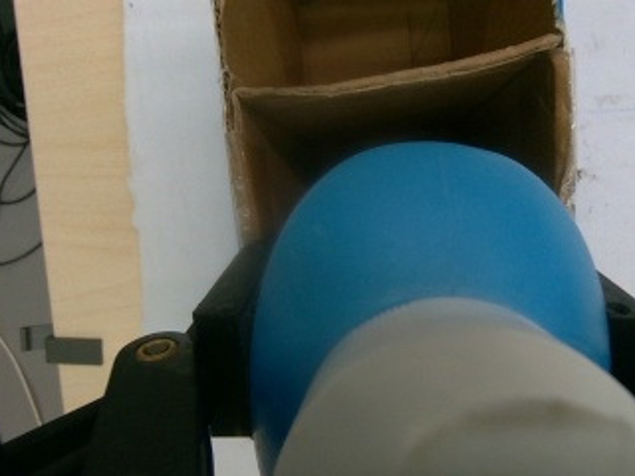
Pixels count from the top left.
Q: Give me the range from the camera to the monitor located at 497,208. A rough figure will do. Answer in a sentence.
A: This photo doesn't show any monitor.
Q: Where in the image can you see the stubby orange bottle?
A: I can't answer that: there isn't a stubby orange bottle in the photo.
